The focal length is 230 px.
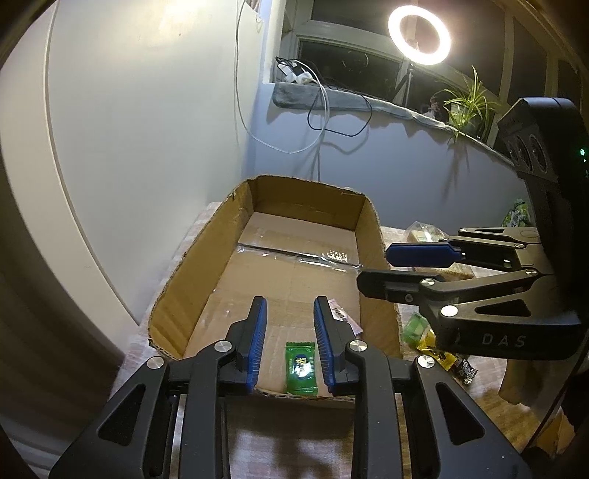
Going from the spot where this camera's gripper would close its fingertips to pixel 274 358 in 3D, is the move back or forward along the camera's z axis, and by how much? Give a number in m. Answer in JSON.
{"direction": "forward", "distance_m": 0.045}

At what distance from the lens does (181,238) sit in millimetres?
294

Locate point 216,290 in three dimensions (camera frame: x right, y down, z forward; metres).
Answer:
(-0.077, 0.048, 0.225)

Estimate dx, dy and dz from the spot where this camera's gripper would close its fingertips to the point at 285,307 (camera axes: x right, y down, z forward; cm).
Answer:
(-0.4, 2.7, 8.9)

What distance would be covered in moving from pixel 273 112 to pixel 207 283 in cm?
58.5

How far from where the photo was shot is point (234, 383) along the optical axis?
0.07 meters

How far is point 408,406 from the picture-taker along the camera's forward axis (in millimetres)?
58

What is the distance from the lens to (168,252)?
0.26m

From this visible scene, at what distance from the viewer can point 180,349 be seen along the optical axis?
16.0 centimetres

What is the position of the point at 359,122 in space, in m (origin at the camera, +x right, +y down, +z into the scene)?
(0.211, -0.371, 0.596)

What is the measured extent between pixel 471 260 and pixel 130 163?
28.4 centimetres

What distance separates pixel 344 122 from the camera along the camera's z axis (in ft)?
1.97

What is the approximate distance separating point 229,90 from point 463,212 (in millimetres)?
935

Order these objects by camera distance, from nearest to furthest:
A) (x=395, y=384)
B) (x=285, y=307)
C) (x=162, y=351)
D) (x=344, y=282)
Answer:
(x=395, y=384) → (x=162, y=351) → (x=285, y=307) → (x=344, y=282)

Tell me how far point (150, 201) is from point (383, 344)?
10.20 inches

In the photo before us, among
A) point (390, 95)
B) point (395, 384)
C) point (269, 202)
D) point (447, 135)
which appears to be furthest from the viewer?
point (390, 95)

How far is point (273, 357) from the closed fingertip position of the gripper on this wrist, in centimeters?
7.8

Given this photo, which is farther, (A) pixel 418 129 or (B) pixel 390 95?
(B) pixel 390 95

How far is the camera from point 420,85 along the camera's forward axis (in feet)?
2.01

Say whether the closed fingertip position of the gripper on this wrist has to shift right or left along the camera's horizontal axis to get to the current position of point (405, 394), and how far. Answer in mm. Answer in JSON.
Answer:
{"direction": "right", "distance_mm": 43}

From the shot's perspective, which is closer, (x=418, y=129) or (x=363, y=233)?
(x=363, y=233)

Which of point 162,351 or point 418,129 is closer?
point 162,351

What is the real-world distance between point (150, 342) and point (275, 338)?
111 mm

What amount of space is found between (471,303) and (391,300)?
0.159 ft

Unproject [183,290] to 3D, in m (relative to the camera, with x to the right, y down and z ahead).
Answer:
(-0.089, 0.038, 0.171)

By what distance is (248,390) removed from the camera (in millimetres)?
68

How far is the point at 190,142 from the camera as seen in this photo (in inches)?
10.57
